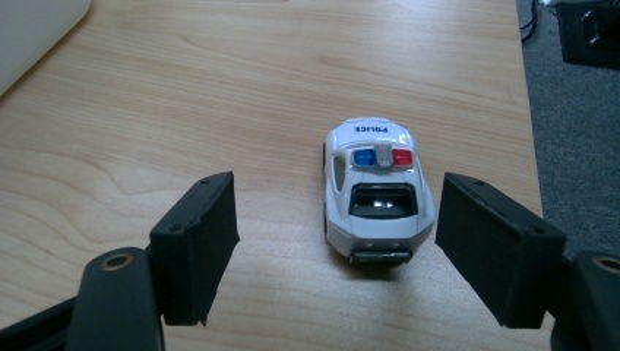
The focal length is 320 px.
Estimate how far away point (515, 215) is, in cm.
7.4
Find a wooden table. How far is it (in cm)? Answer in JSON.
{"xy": [221, 88], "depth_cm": 18.2}
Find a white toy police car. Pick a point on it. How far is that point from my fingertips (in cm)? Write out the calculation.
Where the fingertips would meet: pixel (334, 199), depth ≈ 11.2 cm
White toy police car: pixel (376, 192), depth ≈ 11.4 cm
Forward = object depth − fingertip depth = 11.4 − 11.2 = 0.2 cm
Right of the fingertips ≈ 1.5 cm
Down from the fingertips ≈ -0.2 cm
Total distance = √(forward² + right² + down²) = √(0.2² + 1.5² + (-0.2)²) = 1.5 cm
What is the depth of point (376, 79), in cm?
18.1
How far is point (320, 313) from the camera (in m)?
0.12
